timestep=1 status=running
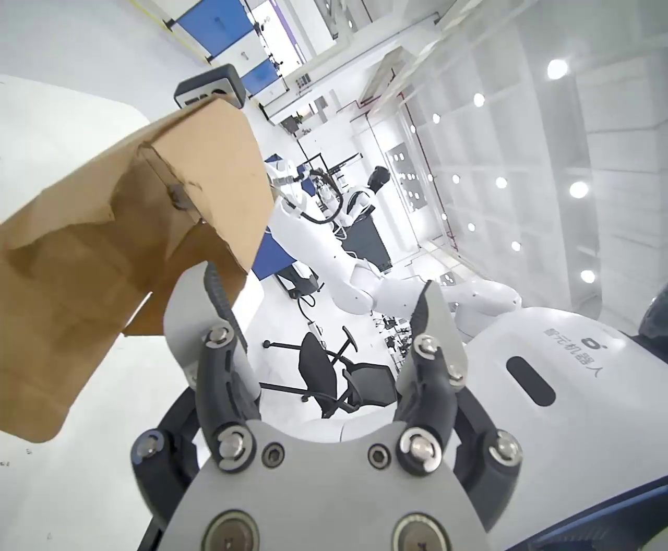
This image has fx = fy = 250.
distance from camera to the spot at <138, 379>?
0.33 meters
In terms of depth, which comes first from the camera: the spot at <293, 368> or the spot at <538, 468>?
The spot at <538, 468>
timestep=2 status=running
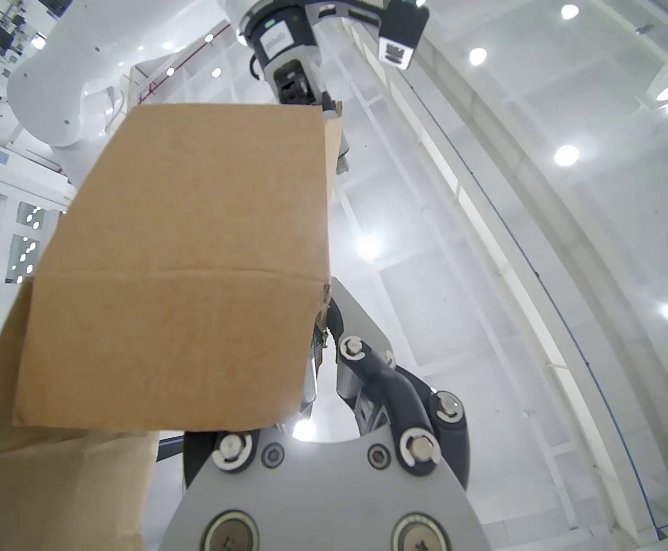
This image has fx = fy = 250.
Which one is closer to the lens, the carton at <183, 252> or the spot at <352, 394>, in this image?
The carton at <183, 252>
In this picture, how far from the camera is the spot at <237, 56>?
5.18 meters
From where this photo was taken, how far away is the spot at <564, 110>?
2.84 meters
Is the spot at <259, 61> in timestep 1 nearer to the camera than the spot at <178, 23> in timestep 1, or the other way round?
The spot at <178, 23> in timestep 1
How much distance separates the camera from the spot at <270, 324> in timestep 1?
2.13 meters
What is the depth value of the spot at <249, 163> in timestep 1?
0.16 meters
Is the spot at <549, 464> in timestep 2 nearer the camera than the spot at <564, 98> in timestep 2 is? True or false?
True
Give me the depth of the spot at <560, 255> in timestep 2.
2.96 meters
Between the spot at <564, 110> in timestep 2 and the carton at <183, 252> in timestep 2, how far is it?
4.65 meters
